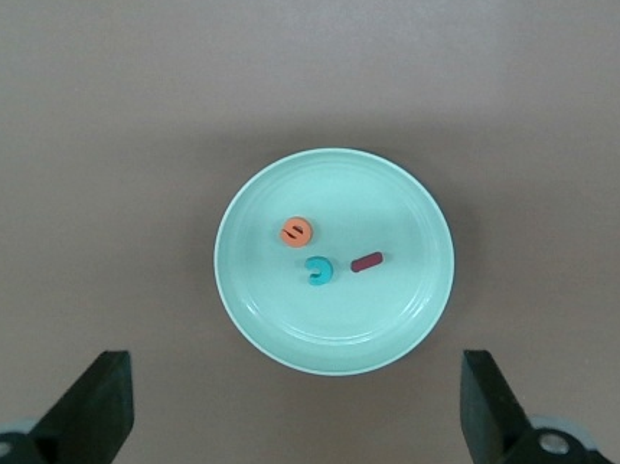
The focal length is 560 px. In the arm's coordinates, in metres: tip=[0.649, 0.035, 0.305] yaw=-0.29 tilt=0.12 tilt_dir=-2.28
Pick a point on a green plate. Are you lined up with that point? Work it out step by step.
Green plate: pixel (352, 324)
Where the gripper would land: (337, 158)
Offset right in the image ≈ 0.011 m
Offset up in the image ≈ -0.151 m
Image right, in the arm's axes = (cos(yaw), sin(yaw)) = (cos(-0.29), sin(-0.29)) = (0.958, -0.286)
Image up, in the arm's axes = (-sin(yaw), cos(yaw)) = (0.286, 0.958)
Move = offset right × image right + offset up × image up = 0.011 × (0.958, -0.286) + (-0.151) × (0.286, 0.958) = (-0.033, -0.148) m
Goal = tip + move = (0.649, 0.035) + (-0.033, -0.148) = (0.616, -0.113) m
Distance to move = √((-0.033)² + (-0.148)²) = 0.152 m
Lined up (within 0.02 m)? 0.152 ≥ 0.02, so no
